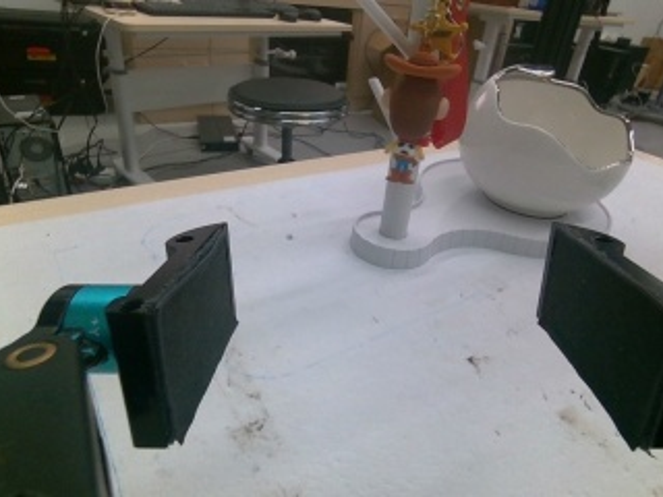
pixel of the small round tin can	not in the image
the spot at x=46, y=88 depth	89.4 in
